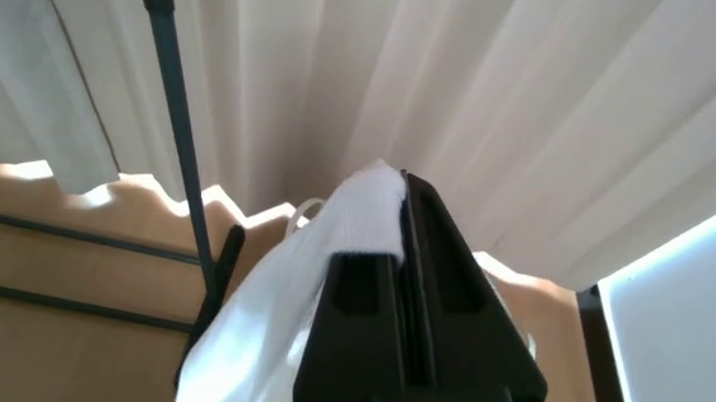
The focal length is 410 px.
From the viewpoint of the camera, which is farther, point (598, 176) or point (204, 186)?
point (204, 186)

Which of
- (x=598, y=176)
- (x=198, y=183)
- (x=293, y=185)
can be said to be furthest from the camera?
(x=293, y=185)

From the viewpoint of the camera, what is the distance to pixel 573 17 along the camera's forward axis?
1.887 feet

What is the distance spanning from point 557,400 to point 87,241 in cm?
123.7

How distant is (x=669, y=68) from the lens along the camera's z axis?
0.617 meters

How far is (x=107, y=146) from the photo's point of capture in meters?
0.967

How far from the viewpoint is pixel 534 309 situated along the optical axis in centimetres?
117.3

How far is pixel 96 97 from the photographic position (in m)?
0.855

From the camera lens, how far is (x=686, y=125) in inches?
27.34

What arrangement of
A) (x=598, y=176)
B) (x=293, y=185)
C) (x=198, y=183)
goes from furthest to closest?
(x=293, y=185), (x=598, y=176), (x=198, y=183)

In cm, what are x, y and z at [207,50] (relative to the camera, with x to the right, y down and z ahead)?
(-27.8, -27.8, 75.9)

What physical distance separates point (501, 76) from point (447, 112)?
0.114 m

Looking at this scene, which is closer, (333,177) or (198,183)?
(198,183)

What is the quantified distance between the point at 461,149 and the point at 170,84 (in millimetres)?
550

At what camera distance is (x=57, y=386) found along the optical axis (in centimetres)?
81.7

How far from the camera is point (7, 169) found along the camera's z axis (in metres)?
1.057

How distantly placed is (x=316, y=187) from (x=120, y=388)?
0.595 meters

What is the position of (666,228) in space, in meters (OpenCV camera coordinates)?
(0.693, 0.062, 0.910)

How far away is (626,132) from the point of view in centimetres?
72.8

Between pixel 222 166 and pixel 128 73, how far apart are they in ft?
1.002

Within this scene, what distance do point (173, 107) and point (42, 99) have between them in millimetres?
515

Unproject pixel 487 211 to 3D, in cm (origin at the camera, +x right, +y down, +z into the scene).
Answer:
(30.8, 2.5, 98.2)

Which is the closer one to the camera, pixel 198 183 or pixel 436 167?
pixel 198 183
